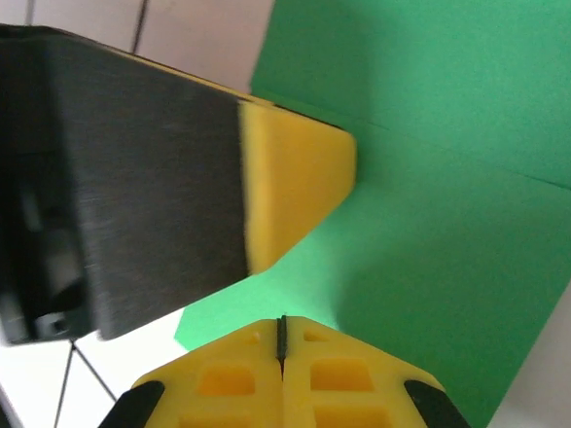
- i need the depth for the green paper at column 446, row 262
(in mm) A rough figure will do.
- ~92 mm.
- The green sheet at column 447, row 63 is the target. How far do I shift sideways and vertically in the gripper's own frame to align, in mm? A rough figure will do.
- 38 mm to the right; 61 mm up.
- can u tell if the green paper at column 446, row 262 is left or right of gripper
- Right.
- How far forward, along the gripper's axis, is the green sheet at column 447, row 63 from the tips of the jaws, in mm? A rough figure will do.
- ~26 mm.
